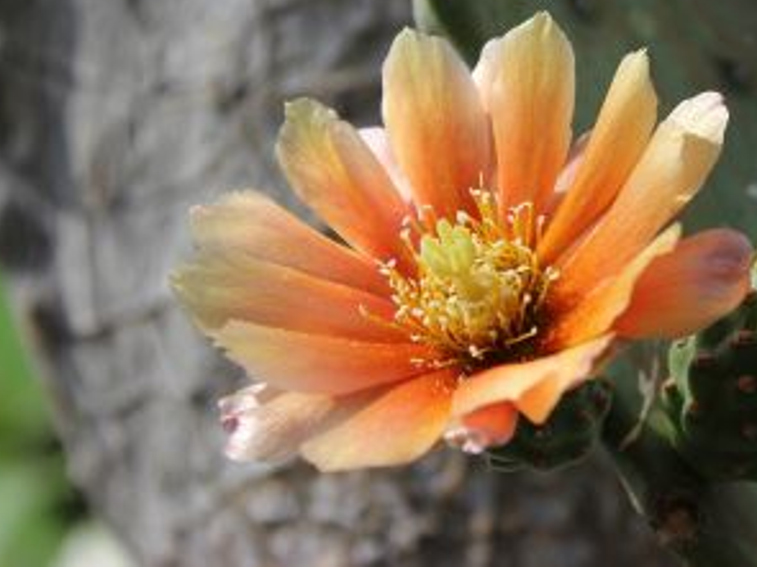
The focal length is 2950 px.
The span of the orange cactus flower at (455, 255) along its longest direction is 0.06 m.
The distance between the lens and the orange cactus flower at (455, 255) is 0.35 m.
